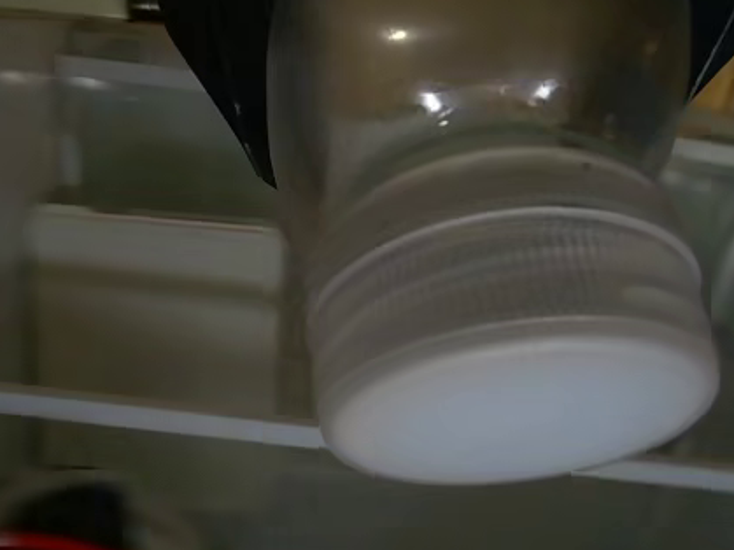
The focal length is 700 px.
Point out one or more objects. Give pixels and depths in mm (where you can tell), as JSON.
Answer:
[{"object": "white cap", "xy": [514, 400], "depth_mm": 63}, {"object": "clear bottle", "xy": [482, 207]}]

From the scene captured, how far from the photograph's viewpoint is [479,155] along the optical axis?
6.2 centimetres

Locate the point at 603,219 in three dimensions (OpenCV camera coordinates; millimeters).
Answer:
(21, -5, 61)

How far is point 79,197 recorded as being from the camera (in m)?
0.41

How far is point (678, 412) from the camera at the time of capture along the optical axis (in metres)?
0.07

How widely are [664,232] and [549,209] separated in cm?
1.2

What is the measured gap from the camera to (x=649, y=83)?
7.0cm

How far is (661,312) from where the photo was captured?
0.06 m

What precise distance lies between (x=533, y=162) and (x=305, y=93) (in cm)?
2.5

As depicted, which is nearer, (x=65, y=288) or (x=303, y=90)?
(x=303, y=90)

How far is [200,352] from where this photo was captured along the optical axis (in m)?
0.39

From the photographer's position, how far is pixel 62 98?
15.78 inches

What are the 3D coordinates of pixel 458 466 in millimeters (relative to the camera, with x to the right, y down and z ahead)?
(10, 20, 73)

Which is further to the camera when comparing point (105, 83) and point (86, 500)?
point (105, 83)

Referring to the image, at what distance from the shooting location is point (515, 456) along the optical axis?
72 millimetres

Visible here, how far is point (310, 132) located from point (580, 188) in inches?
1.10

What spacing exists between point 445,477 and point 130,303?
0.33 m

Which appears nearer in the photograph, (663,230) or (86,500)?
(663,230)
